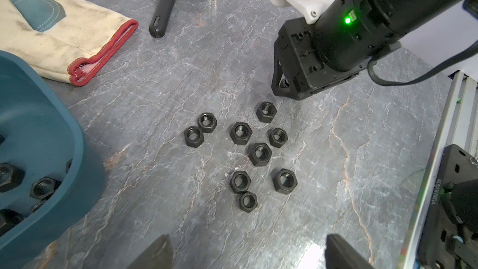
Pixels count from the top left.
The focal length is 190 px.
how far to the glove at (34,39) from the fingertips 32.7 centimetres from the fingertips.
So how far away from us is the scoop at (165,11) in this picture? I'd say 29.3 centimetres.
Are you pointing at the loose nuts at (260,154) closely enough that the miss is under 1 centimetre? Yes or no? no
Give the two-axis move, ignoring depth, that centers the gripper on the scoop at (165,11). I'd say 12.6 centimetres to the left and 12.1 centimetres up.
Which way to the storage box at (77,158) from the tool tip, left or right? Going by the photo, left.
In this wrist-cam shot, should you move up or down to point straight at the storage box at (77,158)? The answer is up.
Camera-to-loose nuts at (260,154) range? 22.9 centimetres from the camera.
